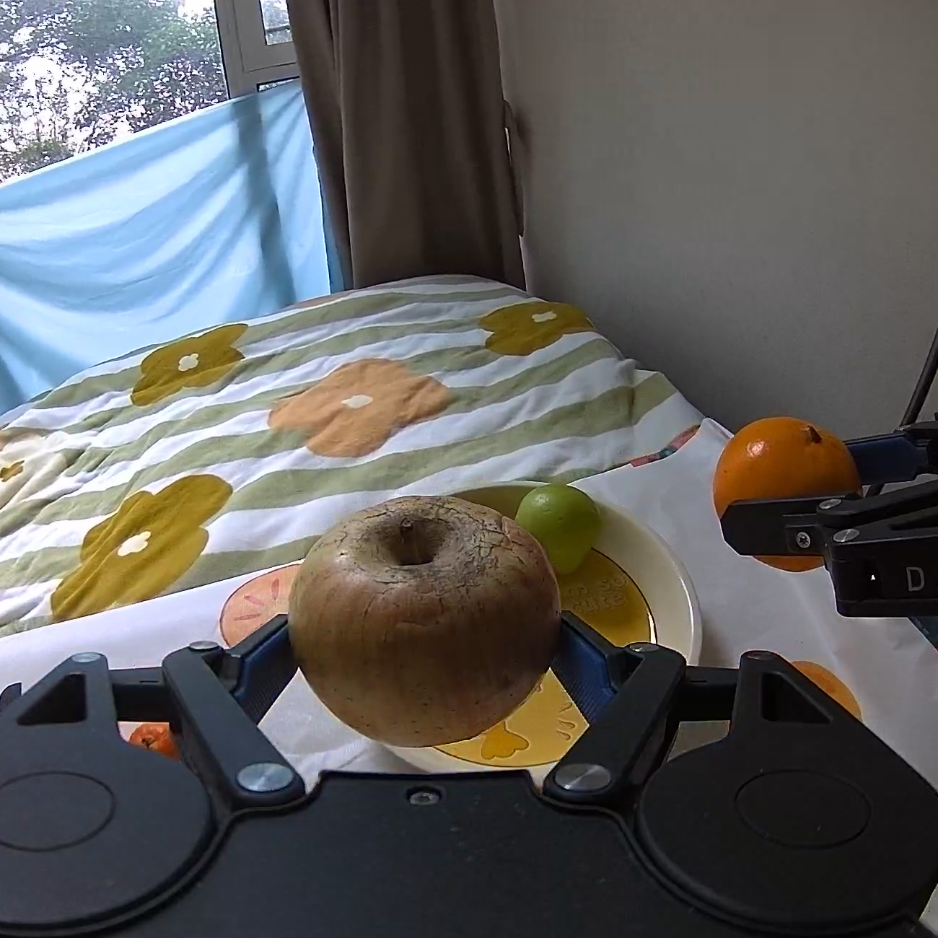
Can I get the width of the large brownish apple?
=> 2.6 inches
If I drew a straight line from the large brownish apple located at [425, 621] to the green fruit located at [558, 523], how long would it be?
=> 8.0 inches
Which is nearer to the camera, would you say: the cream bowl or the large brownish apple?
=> The large brownish apple
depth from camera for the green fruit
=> 11.8 inches
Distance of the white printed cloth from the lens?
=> 10.9 inches
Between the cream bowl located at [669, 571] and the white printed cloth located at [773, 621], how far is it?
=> 3.3 inches
